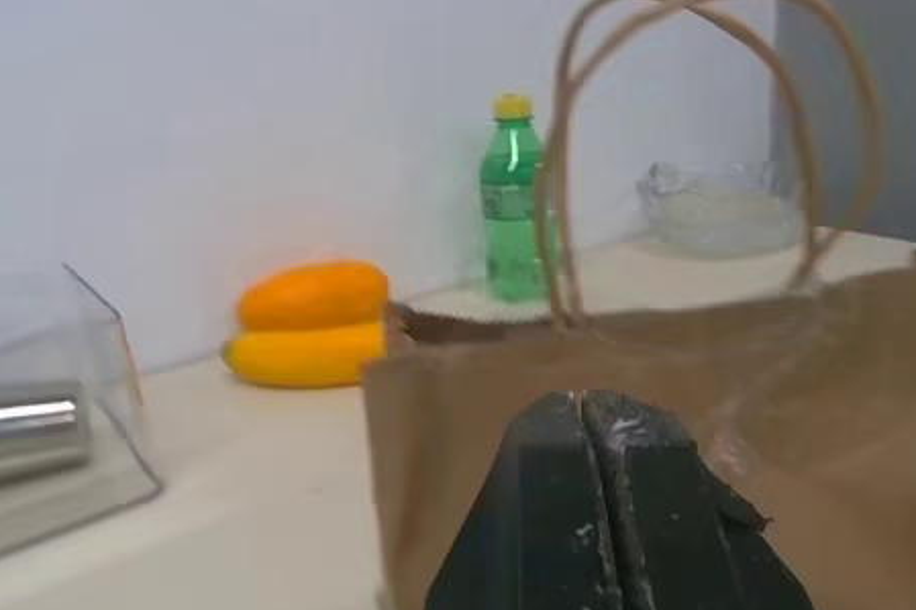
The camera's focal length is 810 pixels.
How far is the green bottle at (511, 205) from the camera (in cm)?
63.3
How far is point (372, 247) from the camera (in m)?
0.655
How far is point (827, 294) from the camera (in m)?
0.264
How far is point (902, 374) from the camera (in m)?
0.278
